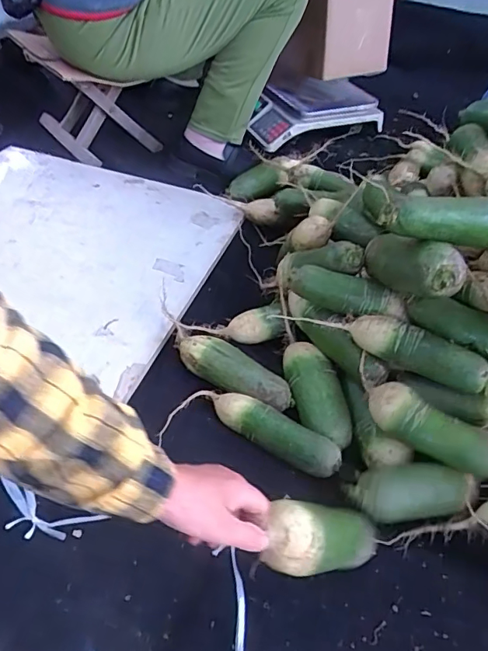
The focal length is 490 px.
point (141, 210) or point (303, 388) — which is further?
point (141, 210)

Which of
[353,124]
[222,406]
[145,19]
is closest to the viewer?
[222,406]

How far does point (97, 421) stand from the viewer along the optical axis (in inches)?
13.80

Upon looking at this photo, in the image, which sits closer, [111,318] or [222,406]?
[222,406]

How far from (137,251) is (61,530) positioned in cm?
52.3

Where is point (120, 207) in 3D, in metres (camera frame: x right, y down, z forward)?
(-0.257, -0.246, 1.027)

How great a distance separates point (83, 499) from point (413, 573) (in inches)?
14.80

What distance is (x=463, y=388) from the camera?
58.5cm

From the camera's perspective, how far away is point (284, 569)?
0.432m

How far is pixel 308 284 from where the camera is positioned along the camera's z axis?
66.7cm

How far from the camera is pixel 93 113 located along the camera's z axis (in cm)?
114.4

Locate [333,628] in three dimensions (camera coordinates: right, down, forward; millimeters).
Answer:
(90, 305, 495)

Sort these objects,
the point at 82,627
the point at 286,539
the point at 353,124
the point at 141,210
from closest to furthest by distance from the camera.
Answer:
the point at 286,539, the point at 82,627, the point at 141,210, the point at 353,124

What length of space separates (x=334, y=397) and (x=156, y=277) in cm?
38.4

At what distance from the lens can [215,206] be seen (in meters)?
0.998

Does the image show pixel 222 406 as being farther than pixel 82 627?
Yes

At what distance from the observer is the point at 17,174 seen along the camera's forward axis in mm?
1078

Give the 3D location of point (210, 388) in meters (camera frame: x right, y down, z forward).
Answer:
(-0.047, 0.088, 0.691)

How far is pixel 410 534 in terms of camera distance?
56.6 cm

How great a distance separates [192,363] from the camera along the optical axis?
0.701m

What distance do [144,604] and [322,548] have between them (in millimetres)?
210

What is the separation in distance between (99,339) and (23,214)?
0.388m

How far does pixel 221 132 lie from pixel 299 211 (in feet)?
0.930
